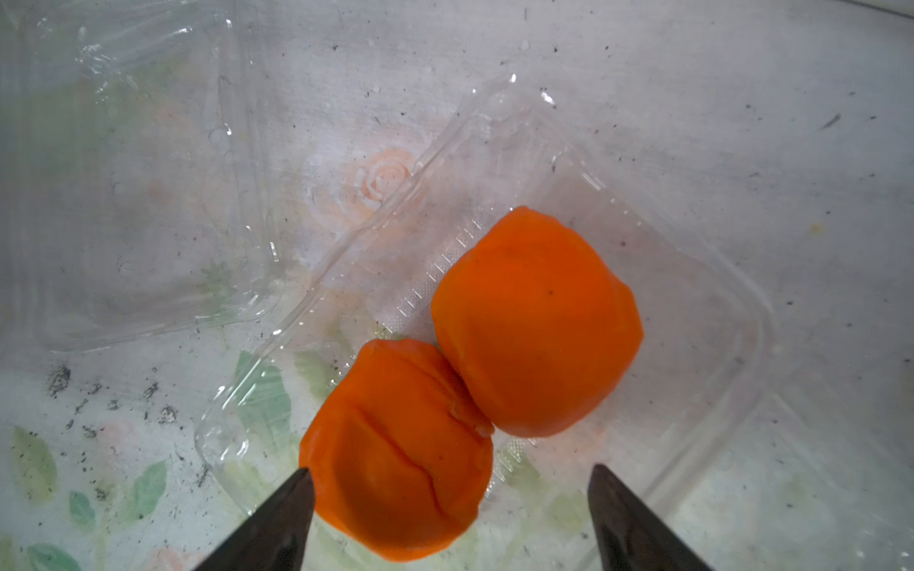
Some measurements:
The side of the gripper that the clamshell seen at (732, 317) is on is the right.
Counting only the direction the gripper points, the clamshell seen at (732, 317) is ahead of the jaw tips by 76 mm.
